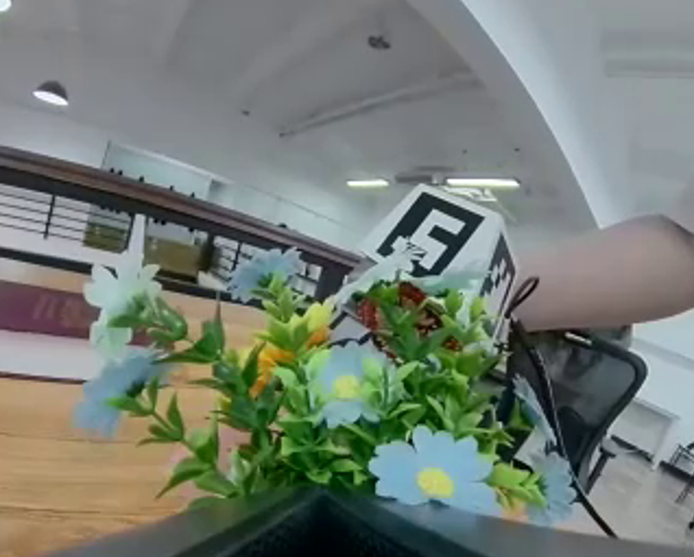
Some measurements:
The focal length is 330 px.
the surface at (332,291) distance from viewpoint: 115.2 centimetres
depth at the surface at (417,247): 19.7 centimetres
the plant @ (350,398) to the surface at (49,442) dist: 21.2 centimetres
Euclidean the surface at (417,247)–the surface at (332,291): 96.2 centimetres
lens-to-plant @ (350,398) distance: 11.4 centimetres
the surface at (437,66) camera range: 314.4 centimetres
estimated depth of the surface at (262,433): 10.6 centimetres
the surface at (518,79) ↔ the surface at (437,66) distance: 201.0 centimetres
